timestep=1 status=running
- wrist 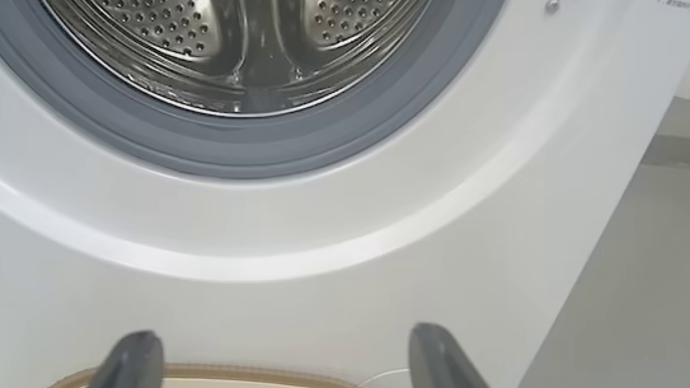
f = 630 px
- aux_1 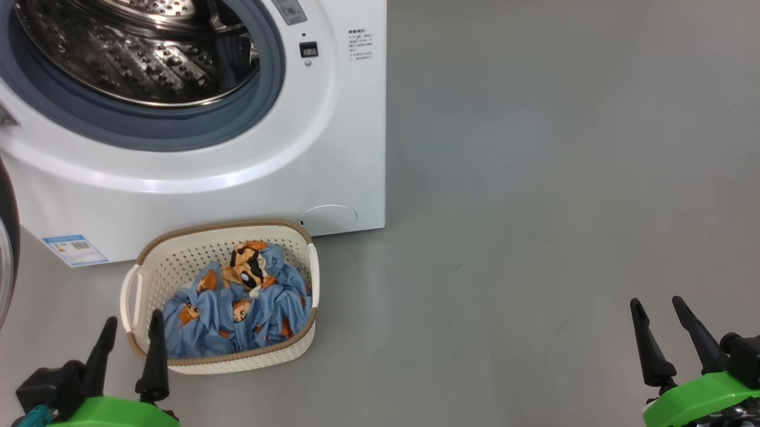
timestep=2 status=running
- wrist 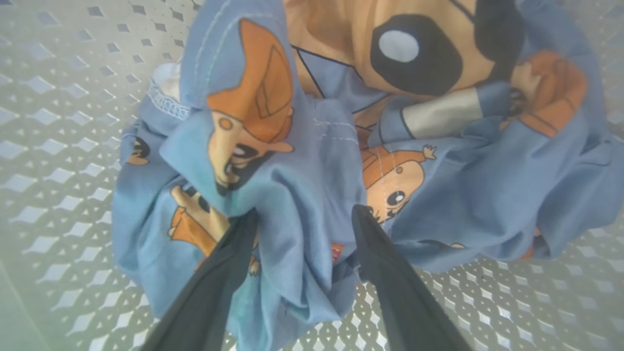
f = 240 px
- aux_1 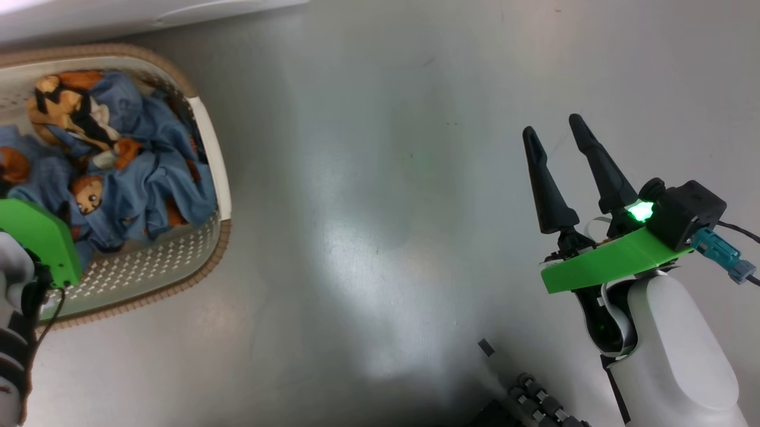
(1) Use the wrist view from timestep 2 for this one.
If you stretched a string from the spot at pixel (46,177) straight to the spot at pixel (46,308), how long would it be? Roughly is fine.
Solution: 2 inches
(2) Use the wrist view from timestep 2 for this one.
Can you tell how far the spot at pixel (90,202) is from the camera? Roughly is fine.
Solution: 5 inches
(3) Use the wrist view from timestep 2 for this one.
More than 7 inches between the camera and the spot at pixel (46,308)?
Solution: no
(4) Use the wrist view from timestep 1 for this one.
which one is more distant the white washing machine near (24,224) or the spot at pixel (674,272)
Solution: the spot at pixel (674,272)
